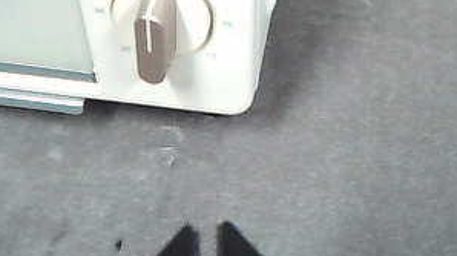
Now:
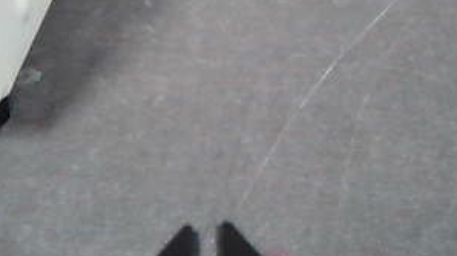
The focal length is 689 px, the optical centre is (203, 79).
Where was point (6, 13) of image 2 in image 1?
[265, 15]
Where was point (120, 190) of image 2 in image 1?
[365, 208]
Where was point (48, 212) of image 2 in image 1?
[293, 225]
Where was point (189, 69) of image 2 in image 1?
[419, 61]
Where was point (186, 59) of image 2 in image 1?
[414, 47]
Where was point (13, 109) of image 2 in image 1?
hidden
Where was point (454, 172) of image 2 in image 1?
out of view
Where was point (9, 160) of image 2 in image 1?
[244, 156]
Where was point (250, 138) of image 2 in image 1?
out of view
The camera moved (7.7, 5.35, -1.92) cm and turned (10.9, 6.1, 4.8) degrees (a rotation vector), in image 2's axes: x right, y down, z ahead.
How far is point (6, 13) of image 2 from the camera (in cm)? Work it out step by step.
Match in image 1: (265, 15)
Lens distortion: small
Without the rotation = (265, 15) rotated by (-10.9, -6.1, -4.8) degrees = (191, 145)
Parallax in x = 191 - 6 = 185 px
Pixels from centre = 191 - 203 = -12 px
Depth = (focal length * move right - pixels from centre * move ahead) / parallax = (689 * 7.7 - (-12) * (-1.92)) / 185 = (5305.3 - 23.04) / 185 = 5282.26 / 185 = 28.6 cm
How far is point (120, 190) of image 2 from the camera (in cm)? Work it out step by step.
Match in image 1: (365, 208)
Lens distortion: small
Without the rotation = (365, 208) rotated by (-10.9, -6.1, -4.8) degrees = (312, 334)
Parallax in x = 312 - 120 = 192 px
Pixels from centre = 312 - 203 = 109 px
Depth = (focal length * move right - pixels from centre * move ahead) / parallax = (689 * 7.7 - 109 * (-1.92)) / 192 = (5305.3 - (-209.28)) / 192 = 5514.58 / 192 = 28.7 cm
